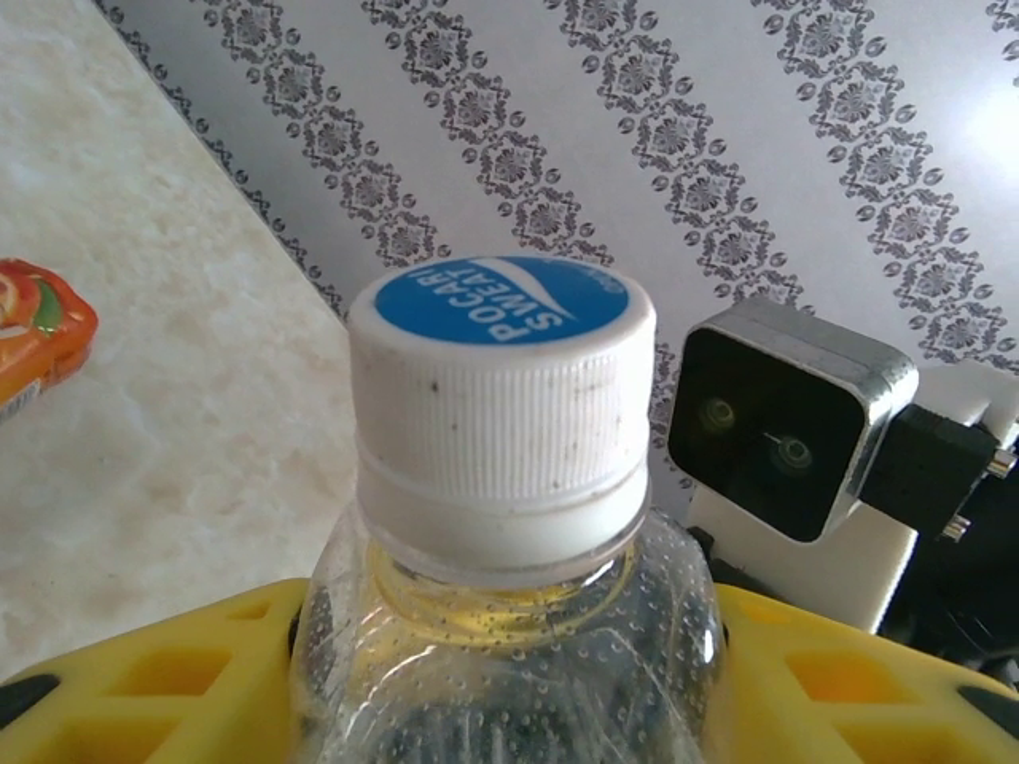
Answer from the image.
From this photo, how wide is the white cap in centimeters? 2.8 cm
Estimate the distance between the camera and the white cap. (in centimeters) 5.2 cm
